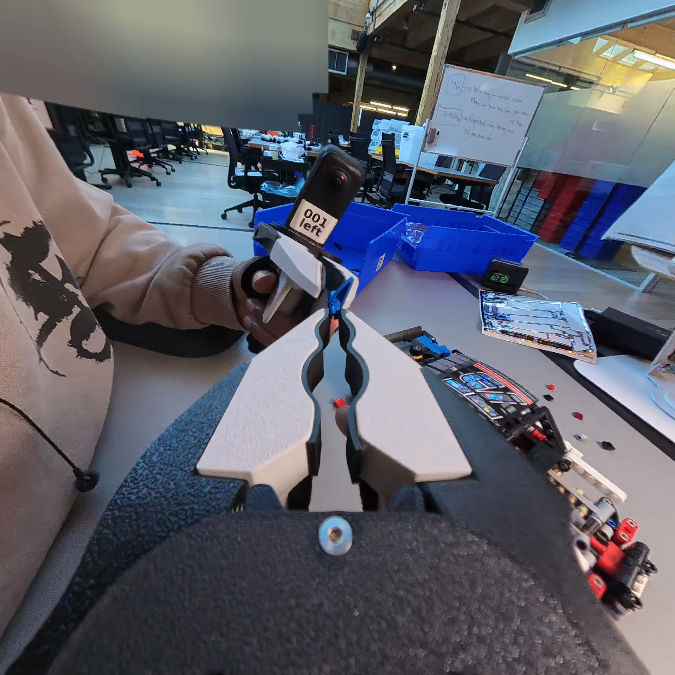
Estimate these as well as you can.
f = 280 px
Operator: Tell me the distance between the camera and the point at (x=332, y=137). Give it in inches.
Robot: Roughly 196.3 inches from the viewpoint.
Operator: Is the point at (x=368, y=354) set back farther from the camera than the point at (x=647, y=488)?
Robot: No
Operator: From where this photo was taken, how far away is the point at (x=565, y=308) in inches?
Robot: Somewhere near 19.8 inches.
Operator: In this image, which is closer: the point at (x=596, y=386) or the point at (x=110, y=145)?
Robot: It looks like the point at (x=596, y=386) is nearer.
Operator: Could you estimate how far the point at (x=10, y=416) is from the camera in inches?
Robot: About 6.7 inches from the camera.
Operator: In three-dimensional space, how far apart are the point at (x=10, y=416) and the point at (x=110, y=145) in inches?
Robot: Straight line: 195.9 inches.
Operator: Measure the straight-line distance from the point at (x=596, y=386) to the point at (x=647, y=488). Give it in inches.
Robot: My estimate is 6.0 inches.
